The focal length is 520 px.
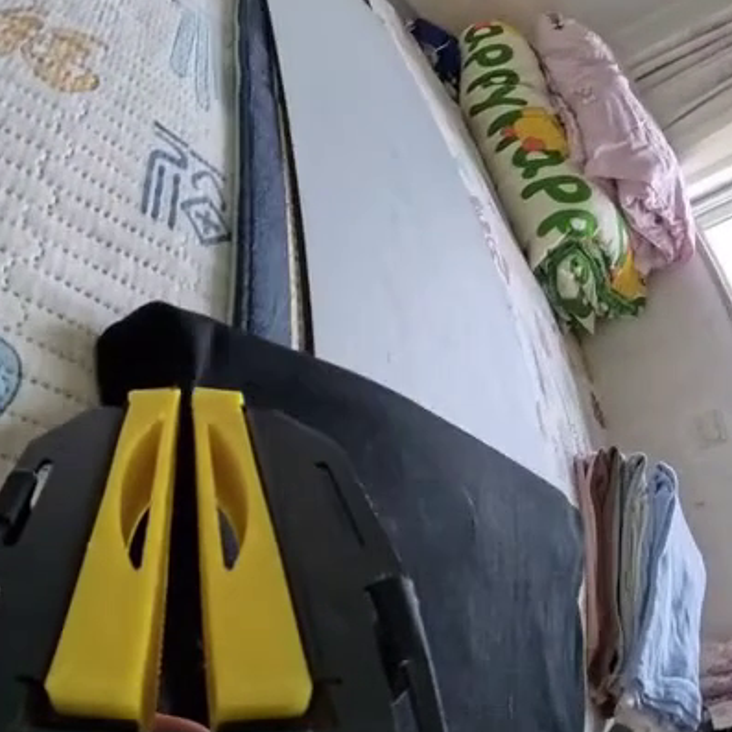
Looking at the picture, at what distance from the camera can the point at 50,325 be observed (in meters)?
0.22

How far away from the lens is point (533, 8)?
2.65 metres

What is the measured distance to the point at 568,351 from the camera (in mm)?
2254

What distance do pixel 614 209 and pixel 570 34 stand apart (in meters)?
0.97

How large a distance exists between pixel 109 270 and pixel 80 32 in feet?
0.71

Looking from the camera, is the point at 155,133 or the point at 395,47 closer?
the point at 155,133

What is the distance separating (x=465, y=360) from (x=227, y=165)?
38.5cm

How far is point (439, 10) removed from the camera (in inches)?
103.21

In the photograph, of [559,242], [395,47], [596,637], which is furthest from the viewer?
[559,242]

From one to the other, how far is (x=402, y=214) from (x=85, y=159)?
0.46 metres

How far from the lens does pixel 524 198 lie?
1.99 metres

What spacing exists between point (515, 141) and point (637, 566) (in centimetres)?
166.5

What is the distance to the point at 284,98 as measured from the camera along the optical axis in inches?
20.61

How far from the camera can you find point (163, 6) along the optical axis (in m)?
0.43

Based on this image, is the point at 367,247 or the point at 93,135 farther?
the point at 367,247

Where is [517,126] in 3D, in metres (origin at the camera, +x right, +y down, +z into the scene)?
(0.693, -0.988, 2.111)

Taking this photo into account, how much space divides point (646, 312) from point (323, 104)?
2.29 meters

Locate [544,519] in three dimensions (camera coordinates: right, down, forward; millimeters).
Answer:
(210, 166, 579)

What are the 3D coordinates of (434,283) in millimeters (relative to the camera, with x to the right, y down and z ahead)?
(89, -103, 669)

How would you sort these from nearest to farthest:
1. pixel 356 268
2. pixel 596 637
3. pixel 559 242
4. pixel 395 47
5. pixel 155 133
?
pixel 155 133, pixel 356 268, pixel 596 637, pixel 395 47, pixel 559 242

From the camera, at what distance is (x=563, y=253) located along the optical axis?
6.575 ft

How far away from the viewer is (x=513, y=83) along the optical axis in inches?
87.38

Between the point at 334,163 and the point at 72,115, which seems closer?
the point at 72,115
